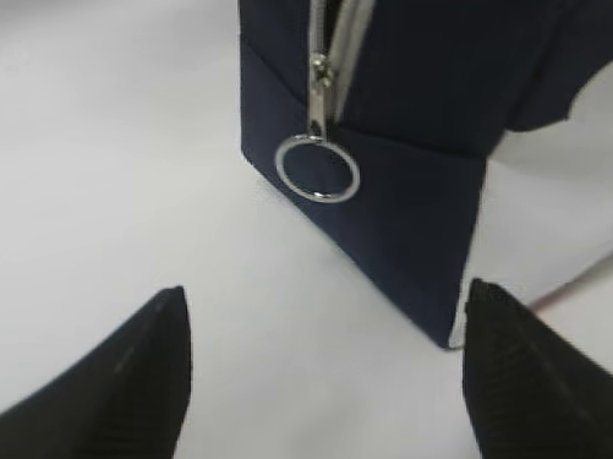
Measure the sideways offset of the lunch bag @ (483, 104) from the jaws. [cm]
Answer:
right: 4.5 centimeters
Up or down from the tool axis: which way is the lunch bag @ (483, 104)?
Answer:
up
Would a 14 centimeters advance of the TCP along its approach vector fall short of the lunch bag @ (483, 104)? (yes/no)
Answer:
no
